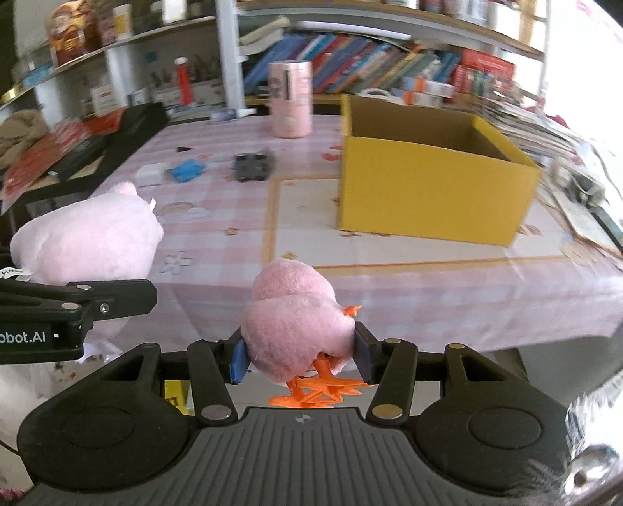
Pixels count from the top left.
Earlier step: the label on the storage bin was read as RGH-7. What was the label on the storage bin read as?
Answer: RGH-7
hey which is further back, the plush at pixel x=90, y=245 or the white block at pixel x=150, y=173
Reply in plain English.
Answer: The white block sits farther back.
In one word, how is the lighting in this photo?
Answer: Bright
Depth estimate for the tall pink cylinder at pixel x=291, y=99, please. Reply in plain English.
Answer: I'd estimate 20.0 in.
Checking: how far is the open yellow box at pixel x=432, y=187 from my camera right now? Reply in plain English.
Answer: Maybe 11.1 in.
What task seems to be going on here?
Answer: A gripper seems to be picking up a pink plush toy, perhaps to put it in the yellow box.
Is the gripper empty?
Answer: No, it is holding a pink plush toy.
